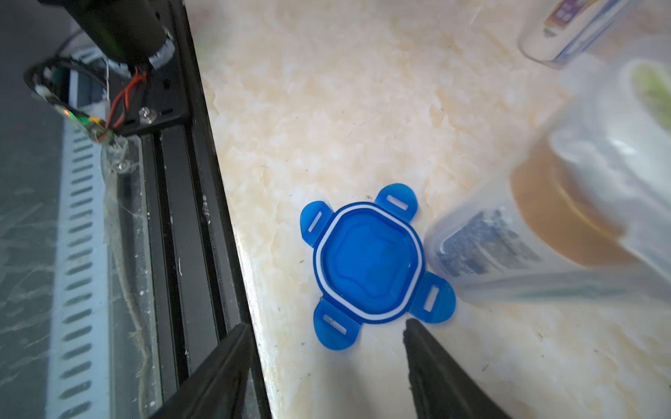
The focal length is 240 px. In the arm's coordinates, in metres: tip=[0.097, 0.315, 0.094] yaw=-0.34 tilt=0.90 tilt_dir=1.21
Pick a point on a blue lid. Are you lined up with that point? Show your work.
Blue lid: at (364, 240)
Going straight down, the gripper lands at: (326, 327)
Error right in the picture ~ 0.032 m
Error up in the picture ~ 0.060 m
Picture right, in the arm's axes = (cos(yaw), sin(yaw)) = (cos(-0.34), sin(-0.34)) = (0.943, -0.333)
Picture up, in the arm's axes = (-sin(yaw), cos(yaw)) = (0.333, 0.943)
Move = error right * picture right + error up * picture up = 0.032 * (0.943, -0.333) + 0.060 * (0.333, 0.943) = (0.050, 0.046) m
Goal = tip + move = (0.097, 0.315) + (0.050, 0.046) = (0.147, 0.361) m
Length of the move = sqrt(0.050**2 + 0.046**2) = 0.068 m
Lined up (within 0.02 m)? 0.068 >= 0.02, so no
